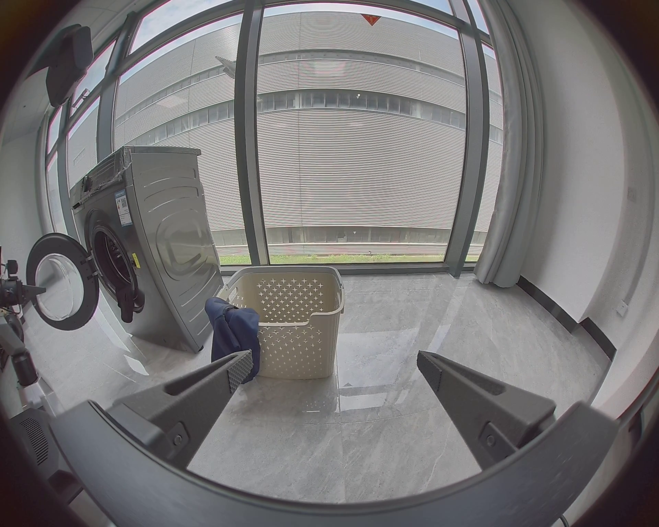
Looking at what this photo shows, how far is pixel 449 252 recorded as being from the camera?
1.306 meters

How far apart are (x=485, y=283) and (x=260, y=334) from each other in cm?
159.6

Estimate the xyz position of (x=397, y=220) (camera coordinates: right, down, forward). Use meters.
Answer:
(0.488, -0.302, 1.218)

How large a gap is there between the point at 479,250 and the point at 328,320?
1567mm

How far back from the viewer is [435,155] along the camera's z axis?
0.998 metres

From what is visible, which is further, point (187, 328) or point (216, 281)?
point (216, 281)

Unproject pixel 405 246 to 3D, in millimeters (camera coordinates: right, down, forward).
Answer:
(584, -125, 1316)

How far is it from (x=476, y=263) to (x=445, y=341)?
0.838 metres

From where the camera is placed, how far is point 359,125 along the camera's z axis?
918mm

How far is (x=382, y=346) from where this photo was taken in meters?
0.730

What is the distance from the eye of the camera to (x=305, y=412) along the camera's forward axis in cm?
47.7

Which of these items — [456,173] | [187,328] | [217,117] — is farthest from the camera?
[456,173]

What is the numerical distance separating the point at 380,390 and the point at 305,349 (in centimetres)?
33.3

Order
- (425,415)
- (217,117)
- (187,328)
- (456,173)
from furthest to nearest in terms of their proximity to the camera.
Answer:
1. (456,173)
2. (217,117)
3. (187,328)
4. (425,415)

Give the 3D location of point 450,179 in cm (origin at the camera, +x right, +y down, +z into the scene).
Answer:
(87.5, -60.0, 107.5)

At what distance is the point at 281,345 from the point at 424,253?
1299 millimetres

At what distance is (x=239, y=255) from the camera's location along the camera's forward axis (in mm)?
1257

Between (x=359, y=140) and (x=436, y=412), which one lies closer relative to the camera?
(x=436, y=412)

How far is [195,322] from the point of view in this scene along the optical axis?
63.5cm

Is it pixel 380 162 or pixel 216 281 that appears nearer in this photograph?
pixel 216 281

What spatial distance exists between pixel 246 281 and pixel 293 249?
2.206 ft

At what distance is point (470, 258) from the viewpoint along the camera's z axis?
131.0 centimetres

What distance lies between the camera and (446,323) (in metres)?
0.824
